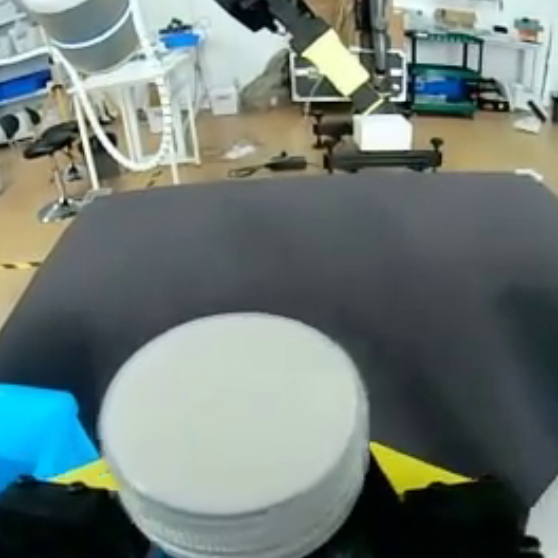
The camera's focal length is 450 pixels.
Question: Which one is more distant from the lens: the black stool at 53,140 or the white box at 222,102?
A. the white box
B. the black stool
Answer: A

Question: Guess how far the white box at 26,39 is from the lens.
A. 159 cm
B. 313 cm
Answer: B

